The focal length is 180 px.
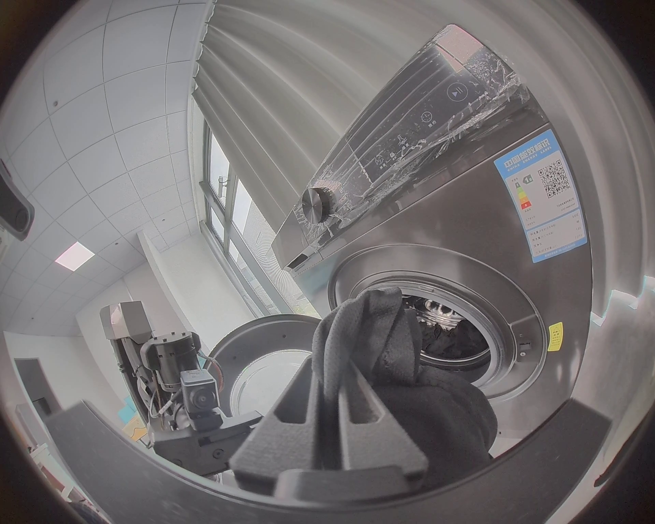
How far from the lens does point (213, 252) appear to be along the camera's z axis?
11.393 feet

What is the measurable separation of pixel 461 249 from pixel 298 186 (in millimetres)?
848

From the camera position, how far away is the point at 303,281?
1.570 ft

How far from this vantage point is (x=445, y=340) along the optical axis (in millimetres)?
447

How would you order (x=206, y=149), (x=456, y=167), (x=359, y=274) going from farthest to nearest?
(x=206, y=149)
(x=359, y=274)
(x=456, y=167)

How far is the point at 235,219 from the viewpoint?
2.463 m

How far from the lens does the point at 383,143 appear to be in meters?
0.163

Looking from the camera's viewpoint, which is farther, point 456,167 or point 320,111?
point 320,111

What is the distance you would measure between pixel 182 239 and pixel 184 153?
2246 millimetres

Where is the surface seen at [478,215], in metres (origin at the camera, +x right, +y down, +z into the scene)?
(0.148, -0.046, 0.138)

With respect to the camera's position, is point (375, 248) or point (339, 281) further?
point (339, 281)

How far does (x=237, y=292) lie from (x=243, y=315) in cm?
50.8

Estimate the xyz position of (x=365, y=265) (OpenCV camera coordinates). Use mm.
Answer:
(64, 7, 294)

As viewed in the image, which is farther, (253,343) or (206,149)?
(206,149)

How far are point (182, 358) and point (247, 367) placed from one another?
248 millimetres

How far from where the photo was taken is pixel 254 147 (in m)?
0.927

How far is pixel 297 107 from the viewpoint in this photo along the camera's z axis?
64.3 centimetres

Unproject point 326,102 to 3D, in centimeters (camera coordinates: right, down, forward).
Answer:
(-0.6, -64.7, 56.6)

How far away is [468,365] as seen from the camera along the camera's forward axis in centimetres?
30.2

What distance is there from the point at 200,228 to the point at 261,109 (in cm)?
367.5

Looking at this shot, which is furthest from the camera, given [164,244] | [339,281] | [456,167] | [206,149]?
[164,244]

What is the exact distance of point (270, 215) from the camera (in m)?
1.122

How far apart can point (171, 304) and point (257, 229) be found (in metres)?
1.909
